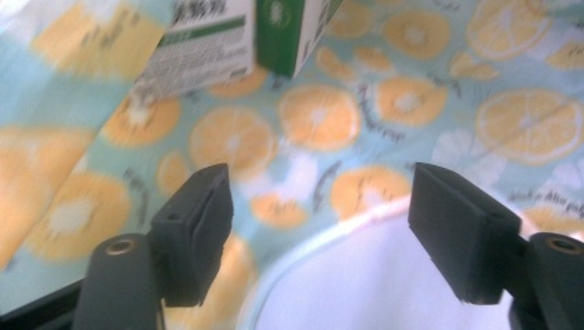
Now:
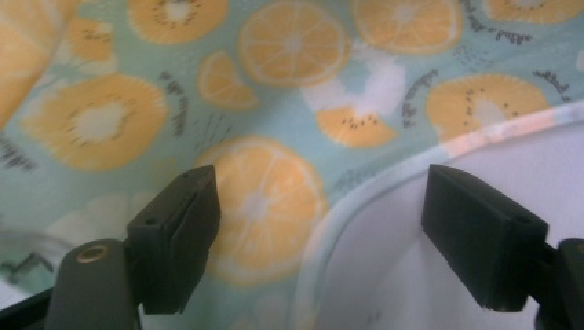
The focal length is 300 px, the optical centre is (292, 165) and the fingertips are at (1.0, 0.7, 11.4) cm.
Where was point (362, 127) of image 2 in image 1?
[284, 212]
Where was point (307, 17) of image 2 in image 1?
[244, 120]
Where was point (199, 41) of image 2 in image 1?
[156, 142]
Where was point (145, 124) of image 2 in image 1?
[112, 214]
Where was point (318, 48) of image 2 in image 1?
[252, 146]
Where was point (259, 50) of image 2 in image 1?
[206, 149]
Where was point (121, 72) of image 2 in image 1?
[91, 170]
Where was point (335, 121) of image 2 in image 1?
[264, 208]
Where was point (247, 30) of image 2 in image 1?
[196, 133]
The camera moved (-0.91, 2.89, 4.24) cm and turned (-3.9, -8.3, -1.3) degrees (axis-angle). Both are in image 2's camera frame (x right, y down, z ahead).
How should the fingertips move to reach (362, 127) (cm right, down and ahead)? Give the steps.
In image 1: (284, 212)
Lens distortion: small
Without the rotation = (284, 212) rotated by (3.9, 8.3, 1.3) degrees = (327, 192)
Disparity in y = 192 - 127 = 65 px
Pixels from centre = 192 - 165 = 27 px
Depth = (focal length × move down - pixels from centre × move ahead) / disparity = (300 × 2.89 - 27 × 4.24) / 65 = (867 - 114.48) / 65 = 752.52 / 65 = 11.6 cm
Right of the camera = (x - centre x) × depth / focal length = (362 - 292) × 11.6 / 300 = 2.7 cm
Down from the camera = (y - centre y) × depth / focal length = (127 - 165) × 11.6 / 300 = -1.5 cm
From the fingertips = (right, down, depth) - fingertips = (2.7, -1.5, 11.6) - (1.0, 0.7, 11.4) = (1.7, -2.2, 0.2) cm
Between the fingers? no
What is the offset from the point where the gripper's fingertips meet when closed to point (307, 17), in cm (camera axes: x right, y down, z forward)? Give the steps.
In image 1: (244, 120)
Lens distortion: small
Without the rotation = (244, 120) rotated by (3.9, 8.3, 1.3) degrees = (289, 99)
Disparity in y = 99 - 17 = 82 px
Pixels from centre = 99 - 165 = -66 px
Depth = (focal length × move down - pixels from centre × move ahead) / disparity = (300 × 2.89 - (-66) × 4.24) / 82 = (867 - (-279.84)) / 82 = 1146.84 / 82 = 14.0 cm
Right of the camera = (x - centre x) × depth / focal length = (307 - 292) × 14.0 / 300 = 0.7 cm
Down from the camera = (y - centre y) × depth / focal length = (17 - 165) × 14.0 / 300 = -6.9 cm
From the fingertips = (right, down, depth) - fingertips = (0.7, -6.9, 14.0) - (1.0, 0.7, 11.4) = (-0.3, -7.6, 2.6) cm
Between the fingers? no
